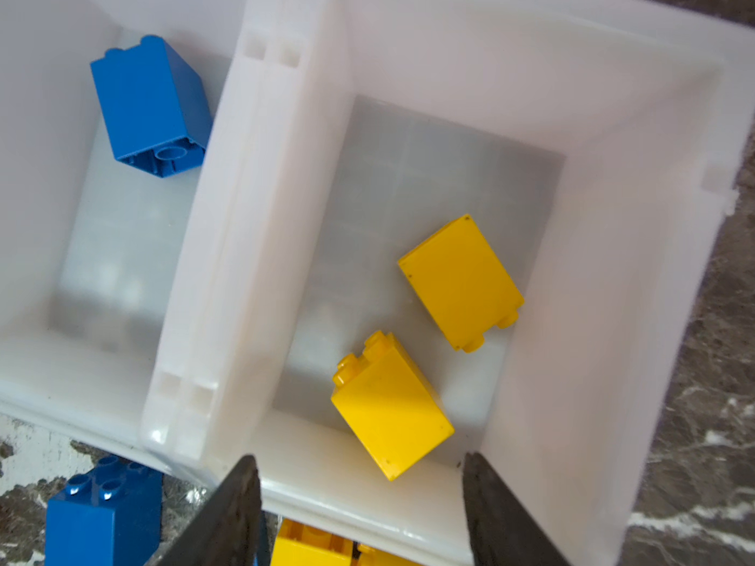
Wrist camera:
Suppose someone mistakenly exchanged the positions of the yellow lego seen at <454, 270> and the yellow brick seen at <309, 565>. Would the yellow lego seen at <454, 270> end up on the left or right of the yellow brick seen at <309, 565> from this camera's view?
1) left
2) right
1) left
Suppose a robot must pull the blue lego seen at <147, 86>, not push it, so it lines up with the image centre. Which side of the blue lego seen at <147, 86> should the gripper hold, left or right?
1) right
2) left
1) right
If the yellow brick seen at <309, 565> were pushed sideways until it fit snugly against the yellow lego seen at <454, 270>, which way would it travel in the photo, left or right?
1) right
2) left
1) right
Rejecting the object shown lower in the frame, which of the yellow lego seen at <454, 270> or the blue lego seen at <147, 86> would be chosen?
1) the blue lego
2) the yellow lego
1) the blue lego
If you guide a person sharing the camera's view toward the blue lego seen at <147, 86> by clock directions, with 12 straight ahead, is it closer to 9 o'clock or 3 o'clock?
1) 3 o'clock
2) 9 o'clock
2) 9 o'clock
